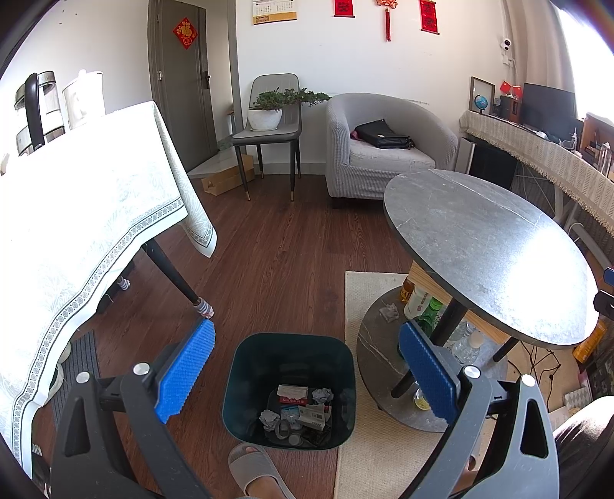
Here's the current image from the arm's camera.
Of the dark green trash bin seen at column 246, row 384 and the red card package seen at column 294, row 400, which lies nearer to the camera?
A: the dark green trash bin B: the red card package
A
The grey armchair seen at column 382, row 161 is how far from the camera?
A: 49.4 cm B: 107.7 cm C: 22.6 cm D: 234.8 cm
B
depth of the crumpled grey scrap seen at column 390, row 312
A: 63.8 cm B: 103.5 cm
A
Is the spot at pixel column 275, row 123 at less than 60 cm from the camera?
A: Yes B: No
B
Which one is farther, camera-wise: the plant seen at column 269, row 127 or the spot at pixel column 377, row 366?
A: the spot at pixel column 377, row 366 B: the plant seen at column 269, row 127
B
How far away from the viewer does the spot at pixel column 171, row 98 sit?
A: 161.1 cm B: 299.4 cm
A
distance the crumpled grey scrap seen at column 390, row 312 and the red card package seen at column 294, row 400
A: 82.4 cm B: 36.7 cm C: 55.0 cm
B
